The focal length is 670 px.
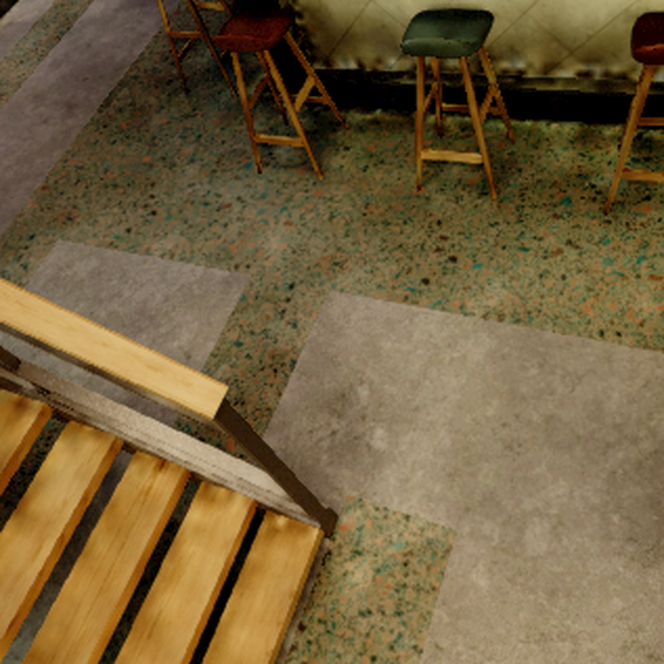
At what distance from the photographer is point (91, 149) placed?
4.85m

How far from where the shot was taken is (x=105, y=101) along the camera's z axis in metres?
5.13

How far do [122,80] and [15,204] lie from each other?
1319 mm

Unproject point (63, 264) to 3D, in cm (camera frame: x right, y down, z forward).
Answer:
(-170, -44, 428)

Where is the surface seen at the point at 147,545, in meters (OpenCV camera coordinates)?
(-0.69, 0.80, 2.61)

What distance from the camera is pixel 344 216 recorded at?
3.85 metres

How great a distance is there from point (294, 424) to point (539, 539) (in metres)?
1.21

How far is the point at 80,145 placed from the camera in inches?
193

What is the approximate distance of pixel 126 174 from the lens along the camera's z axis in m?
4.59

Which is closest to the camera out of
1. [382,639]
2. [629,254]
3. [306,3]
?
[382,639]

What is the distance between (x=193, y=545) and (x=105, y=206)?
2611 mm

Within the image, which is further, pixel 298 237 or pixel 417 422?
pixel 298 237

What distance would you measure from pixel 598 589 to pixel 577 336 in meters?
1.09

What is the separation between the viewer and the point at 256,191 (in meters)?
4.15

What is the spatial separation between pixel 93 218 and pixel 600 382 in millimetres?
3286

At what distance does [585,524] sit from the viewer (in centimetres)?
267

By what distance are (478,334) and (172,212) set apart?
2.15 m

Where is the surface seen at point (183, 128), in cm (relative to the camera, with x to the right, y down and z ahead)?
(-105, -145, 469)

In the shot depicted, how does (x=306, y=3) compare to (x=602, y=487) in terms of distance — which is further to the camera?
(x=306, y=3)

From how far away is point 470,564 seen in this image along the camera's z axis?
8.90 feet

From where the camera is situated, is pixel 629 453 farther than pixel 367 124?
No

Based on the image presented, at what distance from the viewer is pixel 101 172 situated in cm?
467

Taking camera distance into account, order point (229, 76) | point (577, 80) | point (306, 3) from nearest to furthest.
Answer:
1. point (577, 80)
2. point (306, 3)
3. point (229, 76)
